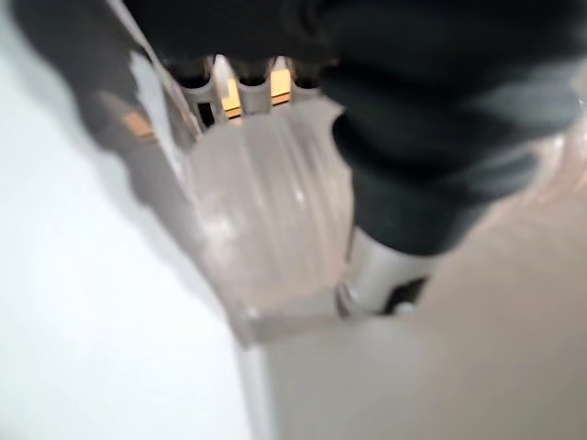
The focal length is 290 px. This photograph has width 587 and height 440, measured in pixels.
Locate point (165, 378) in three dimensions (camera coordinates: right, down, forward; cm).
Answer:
(-3.3, 3.5, 7.0)

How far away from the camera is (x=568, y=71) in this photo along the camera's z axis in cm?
4.9

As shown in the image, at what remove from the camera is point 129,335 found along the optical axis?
0.062 meters

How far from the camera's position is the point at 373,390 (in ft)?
0.334

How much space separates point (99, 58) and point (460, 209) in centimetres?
10.6

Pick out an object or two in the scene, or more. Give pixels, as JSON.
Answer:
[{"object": "clear ribbed plastic bottle", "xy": [267, 211]}]

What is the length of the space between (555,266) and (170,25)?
0.161 meters

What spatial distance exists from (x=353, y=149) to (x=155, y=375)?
71mm

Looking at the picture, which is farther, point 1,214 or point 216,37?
point 216,37

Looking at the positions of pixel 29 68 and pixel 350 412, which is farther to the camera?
pixel 350 412

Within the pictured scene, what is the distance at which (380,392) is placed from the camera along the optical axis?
0.101 meters

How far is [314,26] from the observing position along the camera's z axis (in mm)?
68

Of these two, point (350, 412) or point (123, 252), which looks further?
point (350, 412)

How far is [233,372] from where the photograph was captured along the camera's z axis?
0.104 meters

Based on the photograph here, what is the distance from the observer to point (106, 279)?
0.061m

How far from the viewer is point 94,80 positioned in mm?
78

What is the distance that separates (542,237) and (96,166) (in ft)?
0.528

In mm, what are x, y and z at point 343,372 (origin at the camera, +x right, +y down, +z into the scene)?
(16, 50, 106)
